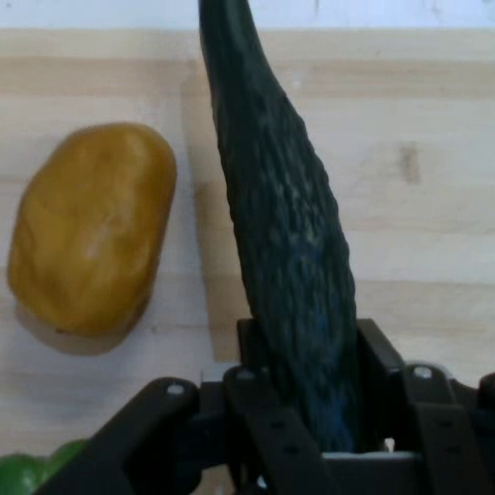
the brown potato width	0.058m
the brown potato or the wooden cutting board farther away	the wooden cutting board
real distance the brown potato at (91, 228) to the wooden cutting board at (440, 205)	0.160m
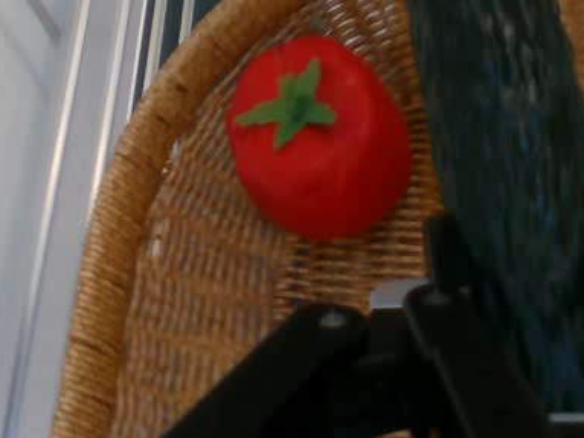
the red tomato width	0.069m
